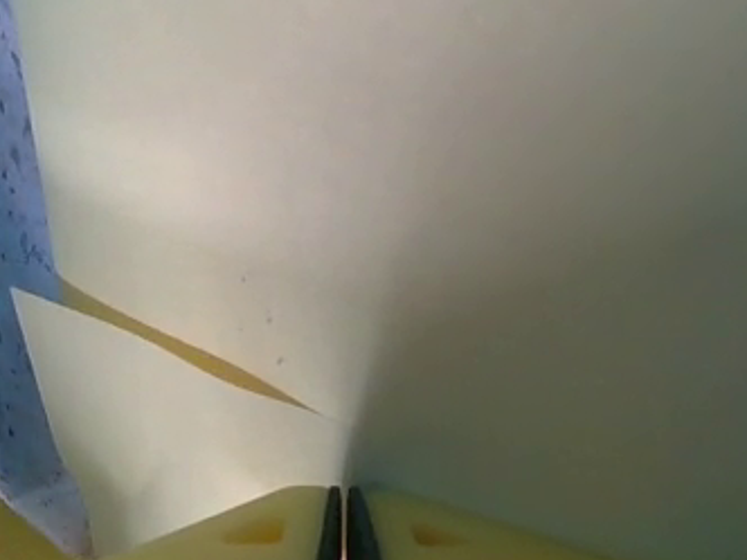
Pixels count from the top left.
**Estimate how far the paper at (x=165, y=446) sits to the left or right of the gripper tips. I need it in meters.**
left 0.025 m

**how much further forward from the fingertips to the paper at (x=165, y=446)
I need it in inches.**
0.9 in

